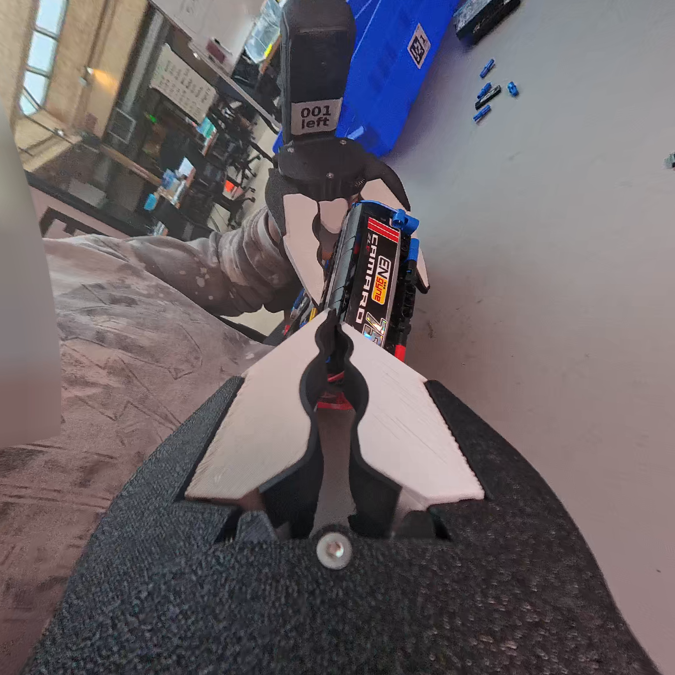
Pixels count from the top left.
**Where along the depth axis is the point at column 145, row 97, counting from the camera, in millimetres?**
4923 mm or so.

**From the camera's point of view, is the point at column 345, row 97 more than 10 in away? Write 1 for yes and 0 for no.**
1

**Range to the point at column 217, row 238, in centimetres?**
It's roughly 47.4 cm from the lens.

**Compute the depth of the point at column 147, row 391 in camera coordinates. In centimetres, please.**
26.8 cm, roughly.

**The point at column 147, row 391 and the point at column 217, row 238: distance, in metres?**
I get 0.282 m.

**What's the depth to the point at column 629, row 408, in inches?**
Estimated at 5.7 in.

